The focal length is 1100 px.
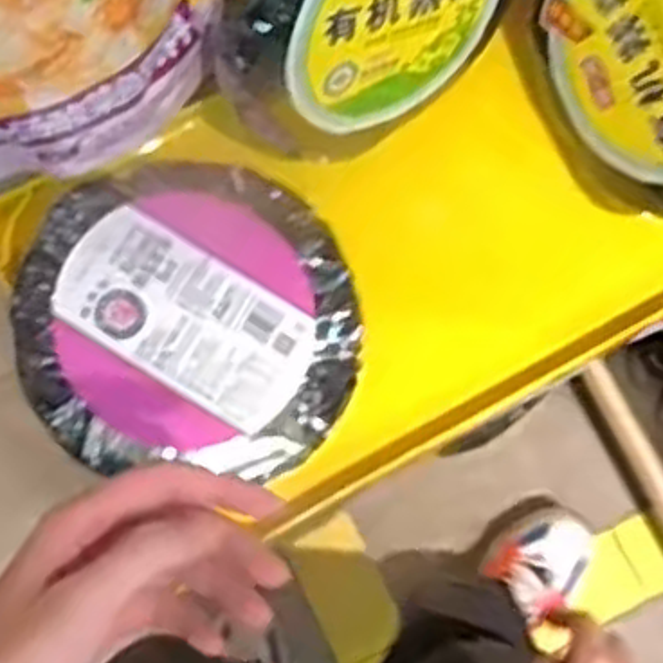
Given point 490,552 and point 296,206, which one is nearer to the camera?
point 296,206

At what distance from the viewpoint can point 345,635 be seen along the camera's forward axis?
144.6 cm

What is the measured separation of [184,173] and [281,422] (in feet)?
0.564

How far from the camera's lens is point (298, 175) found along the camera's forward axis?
0.761 meters

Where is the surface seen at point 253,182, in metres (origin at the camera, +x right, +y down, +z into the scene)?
(-0.052, -0.098, 0.716)

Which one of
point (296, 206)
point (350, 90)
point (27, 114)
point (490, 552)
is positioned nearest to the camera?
point (27, 114)

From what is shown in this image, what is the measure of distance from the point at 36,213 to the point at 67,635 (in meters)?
0.348

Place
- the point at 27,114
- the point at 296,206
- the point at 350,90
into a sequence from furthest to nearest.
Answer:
the point at 296,206 > the point at 350,90 > the point at 27,114

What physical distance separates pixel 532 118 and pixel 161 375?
30.2 centimetres

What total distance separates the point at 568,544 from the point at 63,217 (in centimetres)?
94.9

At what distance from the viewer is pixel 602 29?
660mm

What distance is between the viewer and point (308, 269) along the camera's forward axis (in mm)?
700

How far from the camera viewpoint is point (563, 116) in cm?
72.3

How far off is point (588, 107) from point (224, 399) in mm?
291

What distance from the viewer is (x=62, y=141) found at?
0.619 metres

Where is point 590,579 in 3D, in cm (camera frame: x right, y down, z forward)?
(35.4, 33.6, 157.5)

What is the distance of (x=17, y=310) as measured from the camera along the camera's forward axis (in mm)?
659

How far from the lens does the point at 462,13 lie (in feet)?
2.153

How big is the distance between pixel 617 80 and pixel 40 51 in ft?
1.130

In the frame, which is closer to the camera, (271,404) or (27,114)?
(27,114)

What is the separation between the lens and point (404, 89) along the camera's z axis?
2.228 ft

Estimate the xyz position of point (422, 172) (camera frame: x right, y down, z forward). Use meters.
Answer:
(0.062, -0.110, 0.751)
